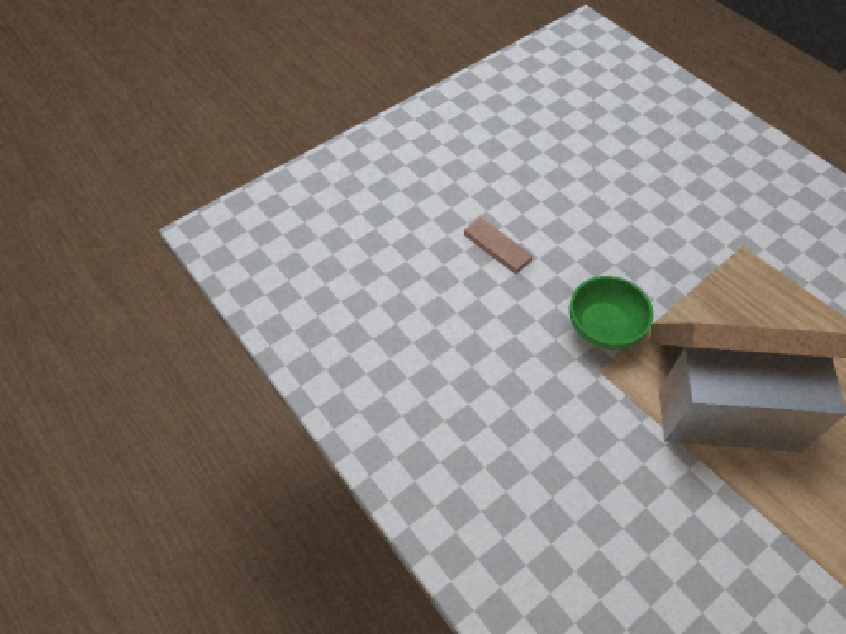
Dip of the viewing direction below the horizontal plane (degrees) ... 57
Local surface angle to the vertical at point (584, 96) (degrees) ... 90
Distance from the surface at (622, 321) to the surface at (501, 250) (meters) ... 0.157
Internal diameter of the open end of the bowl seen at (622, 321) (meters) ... 0.079
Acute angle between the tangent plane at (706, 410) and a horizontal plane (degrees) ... 88
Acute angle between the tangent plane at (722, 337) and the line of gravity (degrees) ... 58
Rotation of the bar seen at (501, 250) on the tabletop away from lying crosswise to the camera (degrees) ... 45
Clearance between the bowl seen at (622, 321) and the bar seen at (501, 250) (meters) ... 0.074
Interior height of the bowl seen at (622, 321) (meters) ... 0.028
